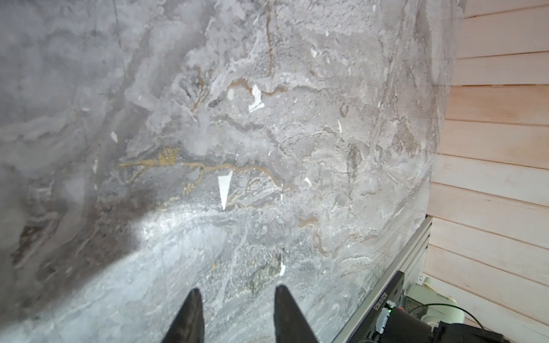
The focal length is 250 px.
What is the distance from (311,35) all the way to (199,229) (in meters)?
0.132

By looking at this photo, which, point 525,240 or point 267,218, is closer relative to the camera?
point 267,218

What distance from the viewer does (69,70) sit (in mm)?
72

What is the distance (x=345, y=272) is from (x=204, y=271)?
0.679 feet

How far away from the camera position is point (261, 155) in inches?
5.97

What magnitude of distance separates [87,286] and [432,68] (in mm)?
464

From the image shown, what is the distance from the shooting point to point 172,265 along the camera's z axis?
4.72 inches

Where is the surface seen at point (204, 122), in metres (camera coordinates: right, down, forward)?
(-0.034, -0.022, 0.116)

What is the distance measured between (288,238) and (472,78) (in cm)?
56.5

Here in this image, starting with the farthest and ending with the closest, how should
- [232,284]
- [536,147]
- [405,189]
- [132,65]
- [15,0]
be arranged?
[536,147] > [405,189] > [232,284] > [132,65] > [15,0]

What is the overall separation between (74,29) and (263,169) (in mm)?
111

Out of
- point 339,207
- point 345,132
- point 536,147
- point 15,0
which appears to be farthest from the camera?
point 536,147

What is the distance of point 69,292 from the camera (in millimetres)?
87

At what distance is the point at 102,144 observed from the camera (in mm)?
84

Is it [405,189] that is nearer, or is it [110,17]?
[110,17]

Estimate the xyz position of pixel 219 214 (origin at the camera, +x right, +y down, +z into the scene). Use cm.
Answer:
(-3.1, 2.2, 13.7)

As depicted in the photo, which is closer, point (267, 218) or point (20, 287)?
point (20, 287)

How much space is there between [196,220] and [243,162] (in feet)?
0.128

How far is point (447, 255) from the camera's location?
0.671 m

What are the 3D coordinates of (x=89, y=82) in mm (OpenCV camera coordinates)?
(-63, -28, 77)

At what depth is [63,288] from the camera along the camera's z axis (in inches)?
3.34

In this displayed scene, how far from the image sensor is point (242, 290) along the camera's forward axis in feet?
0.546

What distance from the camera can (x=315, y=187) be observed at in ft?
0.685
